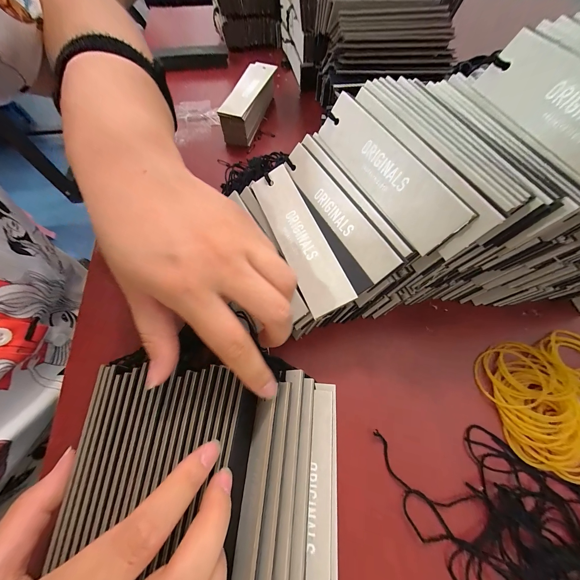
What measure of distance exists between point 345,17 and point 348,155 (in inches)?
8.54

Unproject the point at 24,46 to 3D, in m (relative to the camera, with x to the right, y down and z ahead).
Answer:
(-0.187, -0.171, 0.173)

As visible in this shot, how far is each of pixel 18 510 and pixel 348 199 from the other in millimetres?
251

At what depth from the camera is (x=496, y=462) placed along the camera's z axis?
0.552 ft

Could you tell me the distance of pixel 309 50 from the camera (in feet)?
1.089

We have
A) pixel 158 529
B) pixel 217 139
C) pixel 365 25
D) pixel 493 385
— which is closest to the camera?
pixel 158 529

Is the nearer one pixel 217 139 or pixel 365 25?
pixel 365 25

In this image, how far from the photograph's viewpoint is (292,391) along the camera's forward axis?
165 mm

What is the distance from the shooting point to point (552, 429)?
6.58 inches

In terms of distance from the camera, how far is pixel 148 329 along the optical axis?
134 mm

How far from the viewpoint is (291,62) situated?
0.404 m

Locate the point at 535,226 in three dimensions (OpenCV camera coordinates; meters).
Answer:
(0.131, -0.034, 0.132)

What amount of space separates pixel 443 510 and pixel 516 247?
6.74 inches

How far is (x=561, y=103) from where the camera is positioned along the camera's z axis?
13.4 cm

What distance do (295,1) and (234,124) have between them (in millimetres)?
190

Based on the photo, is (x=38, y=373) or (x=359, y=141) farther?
(x=38, y=373)

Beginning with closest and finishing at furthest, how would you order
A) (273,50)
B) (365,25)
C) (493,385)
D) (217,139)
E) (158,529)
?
(158,529) < (493,385) < (365,25) < (217,139) < (273,50)

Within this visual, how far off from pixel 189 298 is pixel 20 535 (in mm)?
138

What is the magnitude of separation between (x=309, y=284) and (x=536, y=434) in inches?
7.33

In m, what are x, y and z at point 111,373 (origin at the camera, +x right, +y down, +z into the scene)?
(-0.118, 0.055, 0.164)

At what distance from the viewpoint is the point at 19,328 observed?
0.182m

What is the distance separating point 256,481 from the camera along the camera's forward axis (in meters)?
0.154

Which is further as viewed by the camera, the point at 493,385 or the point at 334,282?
the point at 493,385
